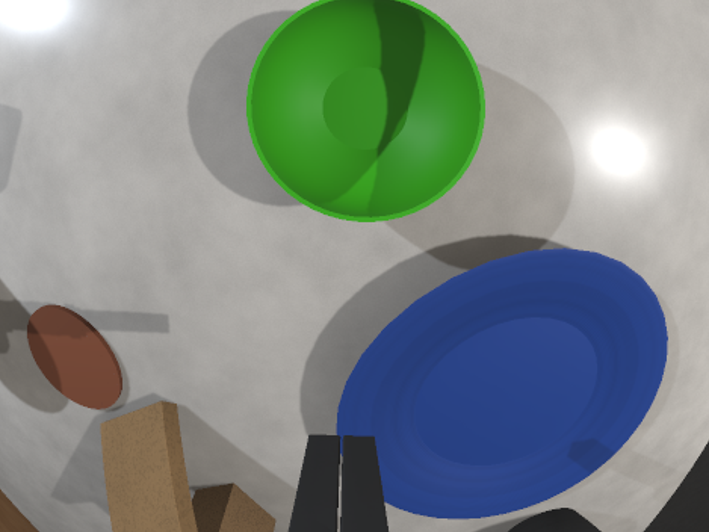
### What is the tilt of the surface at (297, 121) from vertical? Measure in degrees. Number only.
51

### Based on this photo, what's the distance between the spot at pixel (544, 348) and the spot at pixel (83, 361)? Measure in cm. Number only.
30

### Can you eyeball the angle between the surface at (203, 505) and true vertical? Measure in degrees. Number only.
0

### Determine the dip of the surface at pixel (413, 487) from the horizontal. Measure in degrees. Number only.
25

